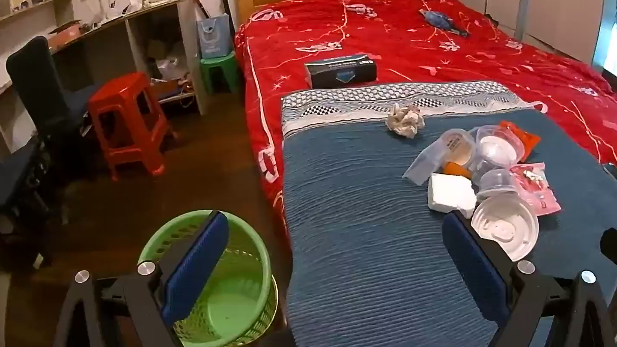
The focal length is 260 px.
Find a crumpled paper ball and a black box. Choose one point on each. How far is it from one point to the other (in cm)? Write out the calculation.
Crumpled paper ball: pixel (404, 121), depth ≈ 45.1 cm
Black box: pixel (341, 70), depth ≈ 64.2 cm
Difference in the image plane ≈ 17.5 cm
Depth difference = 64.2 - 45.1 = 19.1 cm
Straight-line distance = √(difference in the image plane² + depth difference²) = √(17.5² + 19.1²) = 25.9 cm
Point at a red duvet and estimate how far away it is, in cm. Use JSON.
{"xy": [462, 53], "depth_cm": 96.3}
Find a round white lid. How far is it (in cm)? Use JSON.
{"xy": [505, 227], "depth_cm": 27.2}
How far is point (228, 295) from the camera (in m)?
0.529
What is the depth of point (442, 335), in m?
0.180
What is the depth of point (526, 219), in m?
0.267
